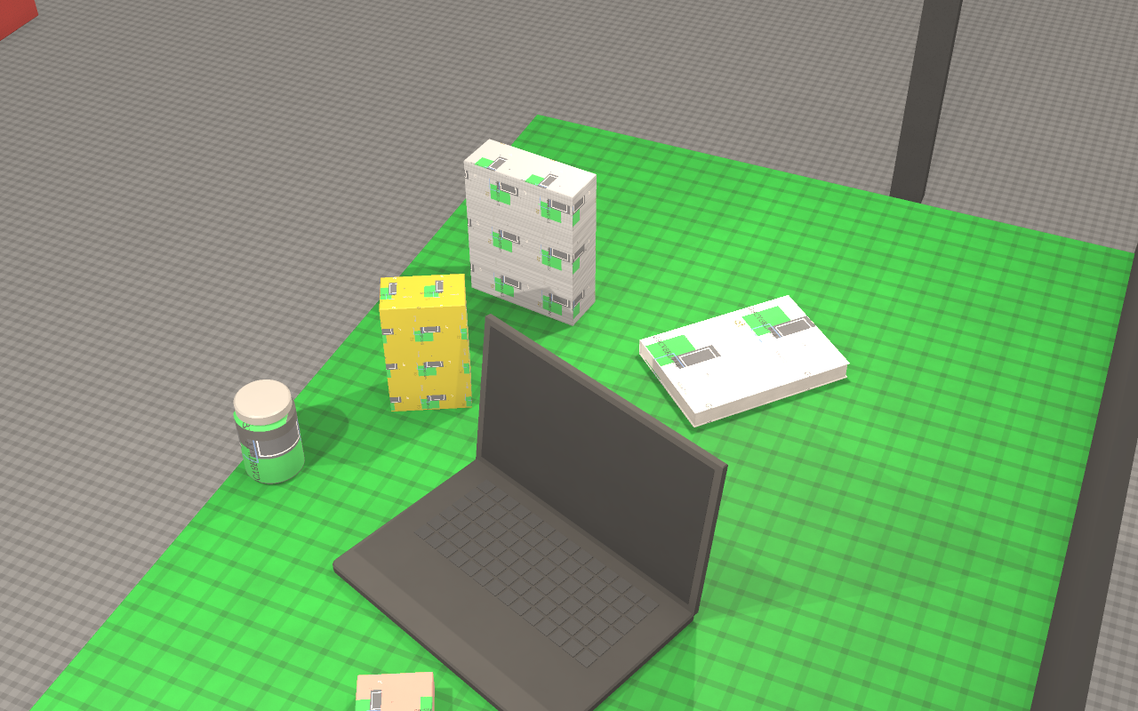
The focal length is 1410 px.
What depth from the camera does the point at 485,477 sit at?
5.340 ft

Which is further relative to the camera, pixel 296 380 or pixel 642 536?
pixel 296 380

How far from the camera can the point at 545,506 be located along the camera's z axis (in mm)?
1591

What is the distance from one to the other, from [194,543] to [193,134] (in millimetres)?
2355

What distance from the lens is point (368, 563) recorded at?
5.026 ft

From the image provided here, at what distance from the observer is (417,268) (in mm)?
1941

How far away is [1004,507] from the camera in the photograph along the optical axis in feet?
5.268

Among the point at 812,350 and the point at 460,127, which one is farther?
the point at 460,127

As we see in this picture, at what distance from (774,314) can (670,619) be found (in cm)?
50.8

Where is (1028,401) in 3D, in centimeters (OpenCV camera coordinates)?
(56.5, 5.6, 173.8)

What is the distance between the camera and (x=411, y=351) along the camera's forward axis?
5.464 ft

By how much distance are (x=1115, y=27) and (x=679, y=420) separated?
3007 millimetres

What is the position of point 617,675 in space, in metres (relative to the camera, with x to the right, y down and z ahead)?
(0.049, 0.322, 1.422)

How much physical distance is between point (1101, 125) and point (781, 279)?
2.184m

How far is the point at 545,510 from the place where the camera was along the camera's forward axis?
1589mm

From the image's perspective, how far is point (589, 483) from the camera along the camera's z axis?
4.980 feet

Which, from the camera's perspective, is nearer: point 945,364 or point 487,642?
point 487,642

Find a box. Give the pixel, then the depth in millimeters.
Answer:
[426, 341], 1657 millimeters
